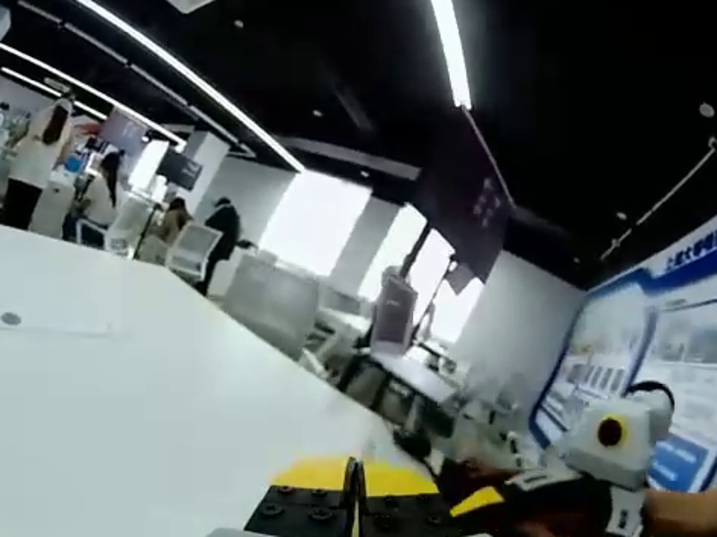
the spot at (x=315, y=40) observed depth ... 2.28 meters
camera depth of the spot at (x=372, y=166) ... 4.29 meters
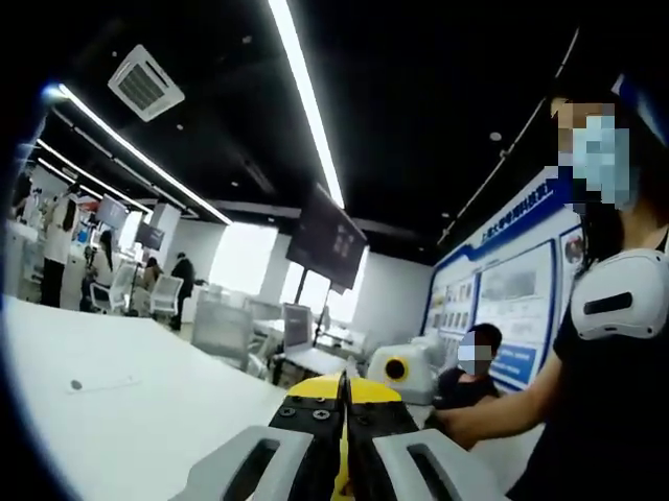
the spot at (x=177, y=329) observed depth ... 2.61 meters
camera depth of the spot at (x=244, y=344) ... 1.46 meters
